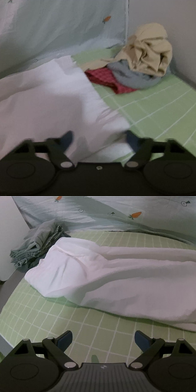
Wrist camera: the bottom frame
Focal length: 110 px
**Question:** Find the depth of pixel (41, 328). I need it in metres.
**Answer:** 0.261 metres

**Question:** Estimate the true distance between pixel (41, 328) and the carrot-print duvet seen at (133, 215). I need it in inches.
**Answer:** 23.4 inches

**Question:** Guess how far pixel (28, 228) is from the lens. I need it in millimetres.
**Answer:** 553 millimetres

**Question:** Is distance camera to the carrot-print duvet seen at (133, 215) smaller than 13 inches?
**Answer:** No

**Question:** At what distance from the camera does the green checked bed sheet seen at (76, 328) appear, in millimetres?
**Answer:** 244 millimetres

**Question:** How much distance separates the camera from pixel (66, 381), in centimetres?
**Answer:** 4.1 centimetres

